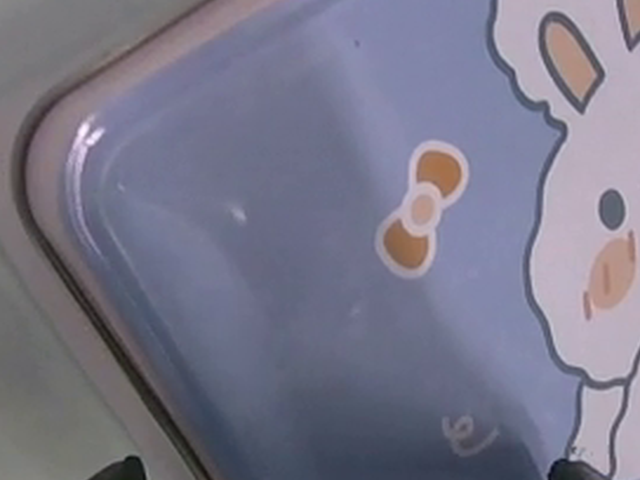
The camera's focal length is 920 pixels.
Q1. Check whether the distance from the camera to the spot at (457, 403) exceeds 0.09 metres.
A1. yes

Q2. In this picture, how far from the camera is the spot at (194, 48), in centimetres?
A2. approx. 11.6 centimetres

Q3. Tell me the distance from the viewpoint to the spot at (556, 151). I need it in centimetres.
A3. approx. 14.3 centimetres

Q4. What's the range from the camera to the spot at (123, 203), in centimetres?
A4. approx. 11.2 centimetres

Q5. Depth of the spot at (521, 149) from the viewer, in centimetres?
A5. approx. 14.0 centimetres

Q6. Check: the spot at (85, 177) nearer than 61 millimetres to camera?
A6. no

